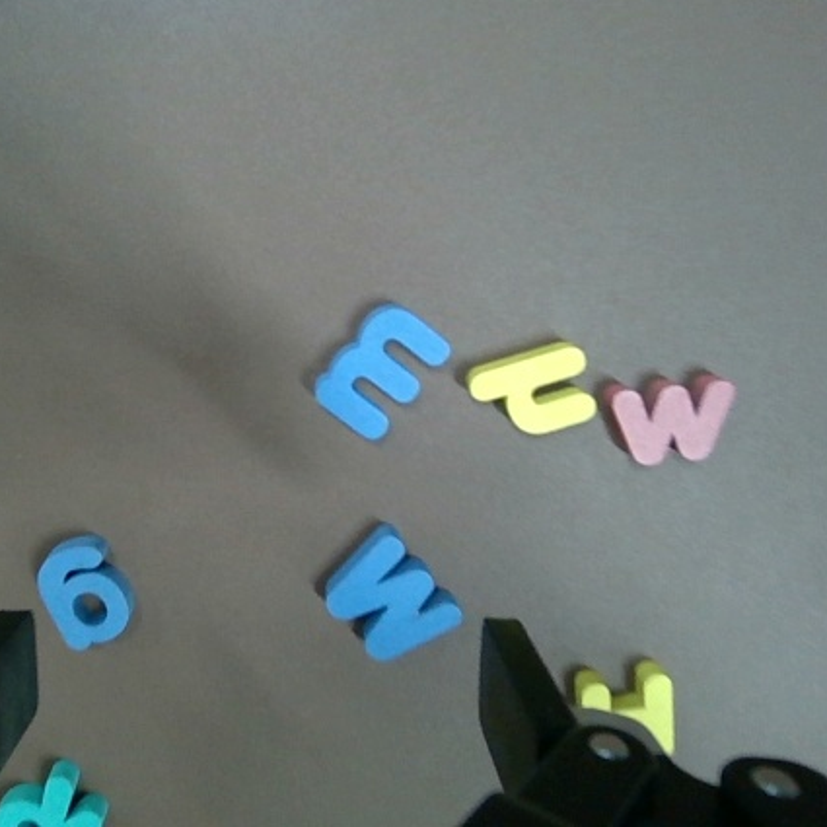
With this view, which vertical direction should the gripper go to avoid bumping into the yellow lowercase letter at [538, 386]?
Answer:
Down.
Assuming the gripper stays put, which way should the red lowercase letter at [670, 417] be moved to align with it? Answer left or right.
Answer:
Left.
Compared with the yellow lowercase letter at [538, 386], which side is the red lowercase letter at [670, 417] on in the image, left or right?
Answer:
Right.
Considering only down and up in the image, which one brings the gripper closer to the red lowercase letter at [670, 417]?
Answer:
Up.
